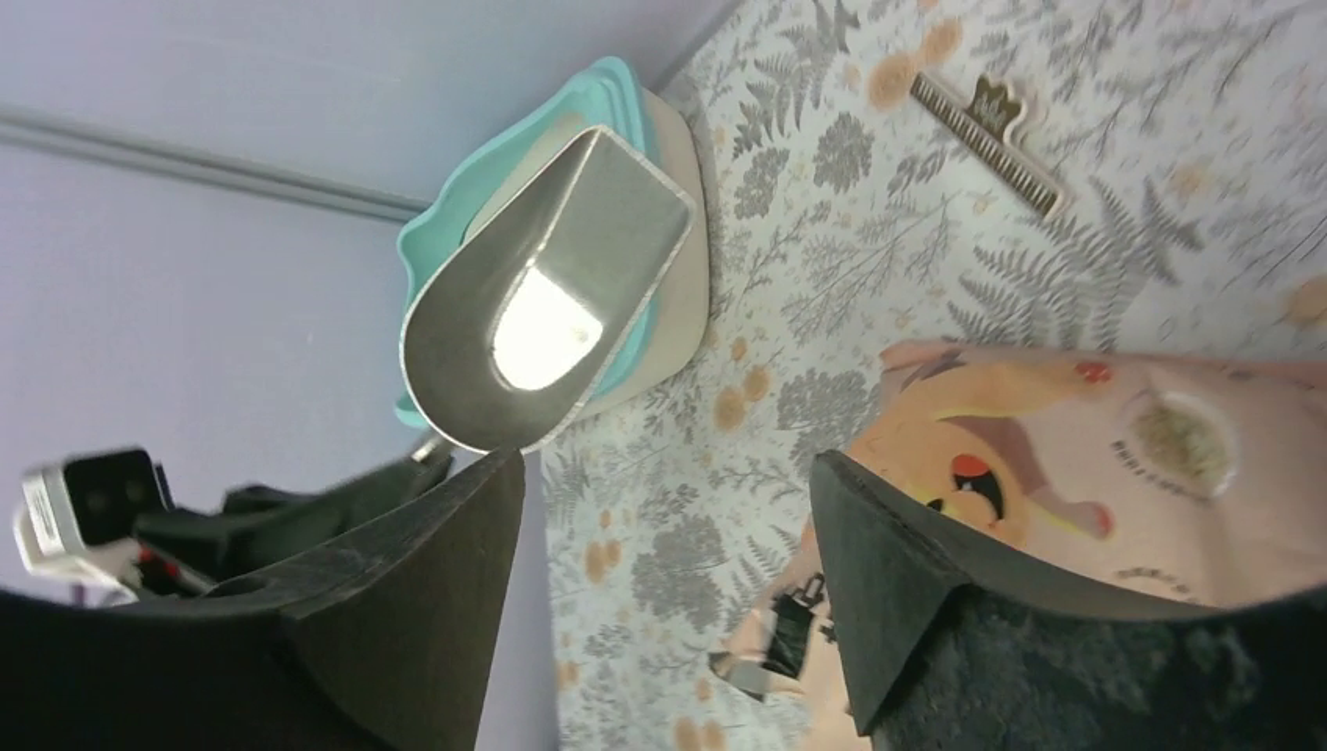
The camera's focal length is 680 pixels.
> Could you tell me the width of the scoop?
7.3 cm
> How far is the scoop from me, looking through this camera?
28.9 cm
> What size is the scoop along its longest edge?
13.7 cm
